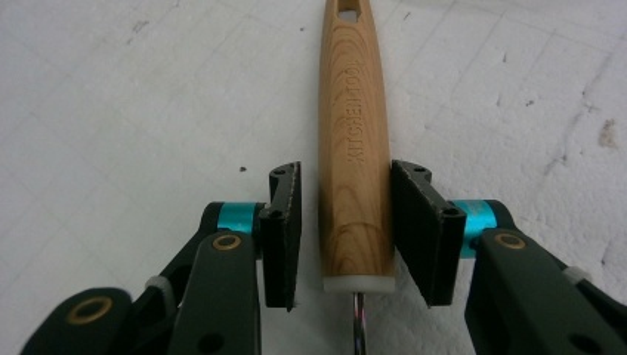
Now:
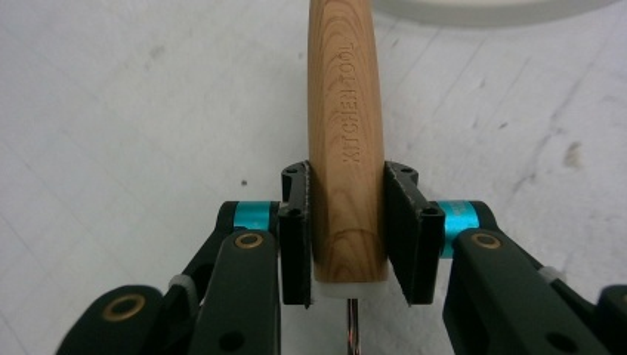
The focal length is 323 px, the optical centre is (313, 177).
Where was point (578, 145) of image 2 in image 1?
[613, 123]
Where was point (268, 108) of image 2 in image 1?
[267, 86]
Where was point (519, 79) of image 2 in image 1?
[545, 52]
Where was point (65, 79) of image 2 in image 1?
[34, 55]
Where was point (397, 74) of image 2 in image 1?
[410, 48]
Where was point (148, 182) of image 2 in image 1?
[133, 170]
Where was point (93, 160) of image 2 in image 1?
[69, 146]
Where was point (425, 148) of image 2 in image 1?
[444, 128]
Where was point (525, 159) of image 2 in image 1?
[556, 138]
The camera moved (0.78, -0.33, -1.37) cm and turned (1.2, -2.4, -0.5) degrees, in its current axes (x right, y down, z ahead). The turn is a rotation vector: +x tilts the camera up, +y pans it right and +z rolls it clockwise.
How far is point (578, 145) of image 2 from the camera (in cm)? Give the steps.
In image 1: (613, 123)
Lens distortion: small
With the camera's turn undone = (613, 123) rotated by (-1.2, 2.4, 0.5) degrees = (639, 131)
Parallax in x = 639 - 578 = 61 px
Pixels from centre = 639 - 313 = 326 px
Depth = (focal length * move right - pixels from centre * move ahead) / parallax = (323 * 0.78 - 326 * (-1.37)) / 61 = (251.94 - (-446.62)) / 61 = 698.56 / 61 = 11.5 cm
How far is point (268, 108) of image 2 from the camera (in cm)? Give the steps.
In image 1: (267, 86)
Lens distortion: small
With the camera's turn undone = (267, 86) rotated by (-1.2, 2.4, 0.5) degrees = (282, 93)
Parallax in y = 93 - 108 = -15 px
Pixels from centre = 93 - 177 = -84 px
Depth = (focal length * move down - pixels from centre * move ahead) / parallax = (323 * (-0.33) - (-84) * (-1.37)) / (-15) = (-106.59 - 115.08) / (-15) = -221.67 / (-15) = 14.8 cm
